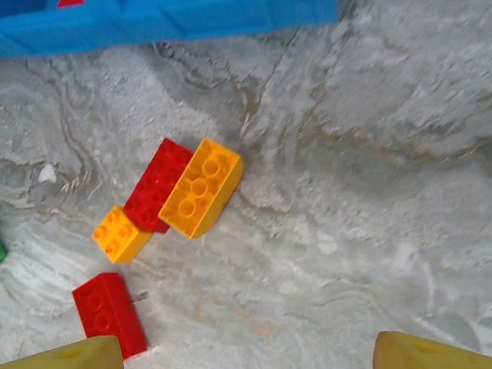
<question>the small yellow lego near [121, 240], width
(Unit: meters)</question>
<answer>0.04 m</answer>
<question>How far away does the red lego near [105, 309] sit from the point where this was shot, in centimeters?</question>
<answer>25 cm</answer>
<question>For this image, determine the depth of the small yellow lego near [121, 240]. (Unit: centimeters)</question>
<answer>26 cm</answer>
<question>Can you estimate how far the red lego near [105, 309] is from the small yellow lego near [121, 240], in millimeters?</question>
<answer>51 mm</answer>
